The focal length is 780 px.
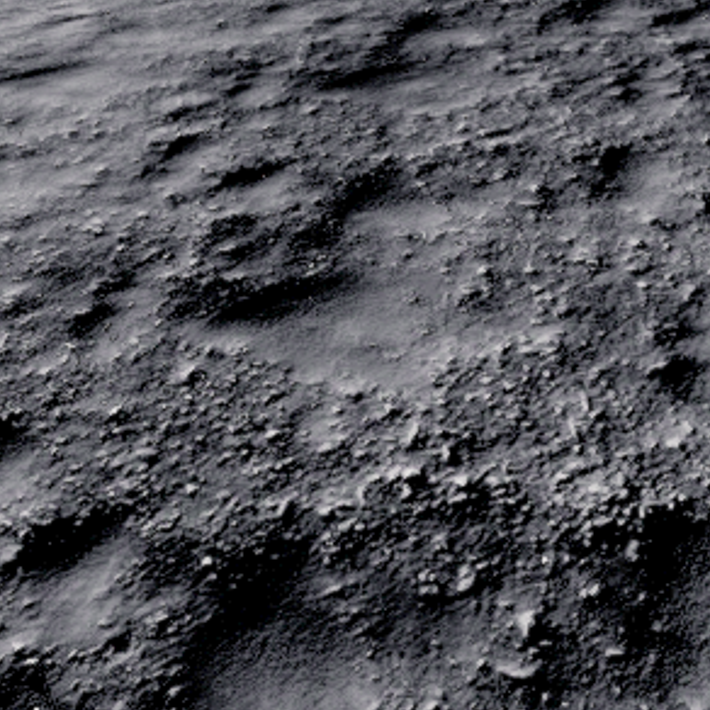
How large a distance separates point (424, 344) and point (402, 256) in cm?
106

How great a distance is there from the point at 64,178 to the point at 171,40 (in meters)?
3.67

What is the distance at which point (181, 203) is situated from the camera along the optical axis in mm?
7002

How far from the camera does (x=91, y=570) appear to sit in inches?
165

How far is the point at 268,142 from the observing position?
7.82 meters

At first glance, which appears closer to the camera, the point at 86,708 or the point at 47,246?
the point at 86,708

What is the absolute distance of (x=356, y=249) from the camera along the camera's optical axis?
6.38m

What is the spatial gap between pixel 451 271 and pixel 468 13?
5659 millimetres

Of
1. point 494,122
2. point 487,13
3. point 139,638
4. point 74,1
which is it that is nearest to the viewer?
point 139,638

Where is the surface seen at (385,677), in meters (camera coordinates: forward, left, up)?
(3.81, -0.13, -1.57)

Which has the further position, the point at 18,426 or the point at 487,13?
the point at 487,13

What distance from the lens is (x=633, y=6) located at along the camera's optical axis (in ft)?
33.6

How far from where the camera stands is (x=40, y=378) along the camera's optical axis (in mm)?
5293

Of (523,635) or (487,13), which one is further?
(487,13)

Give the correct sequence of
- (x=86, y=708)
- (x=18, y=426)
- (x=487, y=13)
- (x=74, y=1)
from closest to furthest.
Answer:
(x=86, y=708)
(x=18, y=426)
(x=487, y=13)
(x=74, y=1)

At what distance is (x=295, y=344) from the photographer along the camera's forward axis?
5.52 meters

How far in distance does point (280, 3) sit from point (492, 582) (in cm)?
937

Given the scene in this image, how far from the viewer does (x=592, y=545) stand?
4.31m

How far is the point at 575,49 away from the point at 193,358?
6.30 metres

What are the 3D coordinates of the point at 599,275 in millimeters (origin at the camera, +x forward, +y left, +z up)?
(6053, -1760, 578)

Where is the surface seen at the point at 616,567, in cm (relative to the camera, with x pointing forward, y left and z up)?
(422, -132, -111)

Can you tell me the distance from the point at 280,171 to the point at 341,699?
16.5ft

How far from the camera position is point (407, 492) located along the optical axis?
14.9 feet
